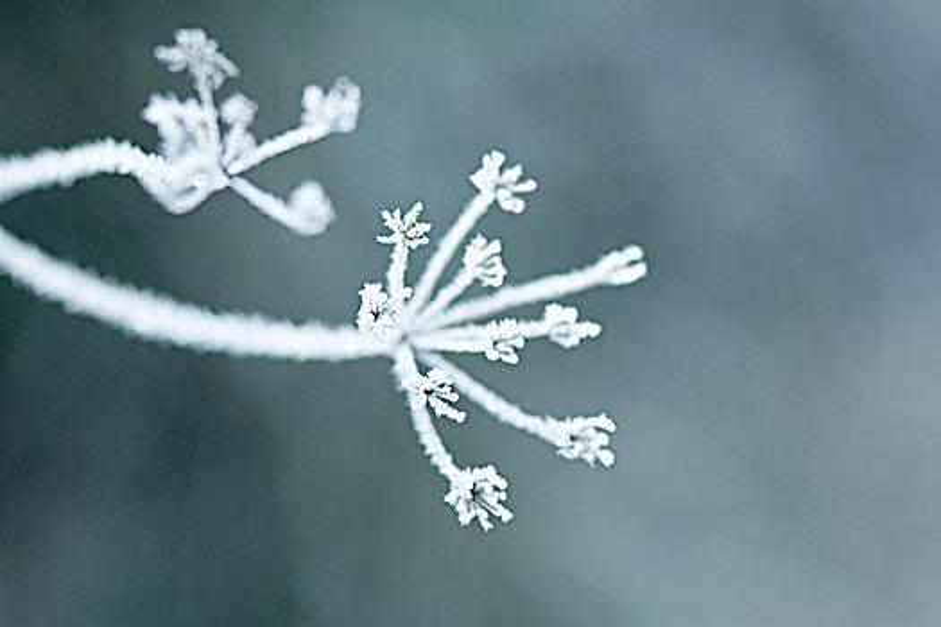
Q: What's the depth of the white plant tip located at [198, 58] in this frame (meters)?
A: 0.20 m
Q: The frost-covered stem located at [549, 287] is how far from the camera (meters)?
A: 0.27 m
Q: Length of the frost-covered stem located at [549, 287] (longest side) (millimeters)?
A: 35 mm
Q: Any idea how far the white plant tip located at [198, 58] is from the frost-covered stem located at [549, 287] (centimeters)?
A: 9 cm
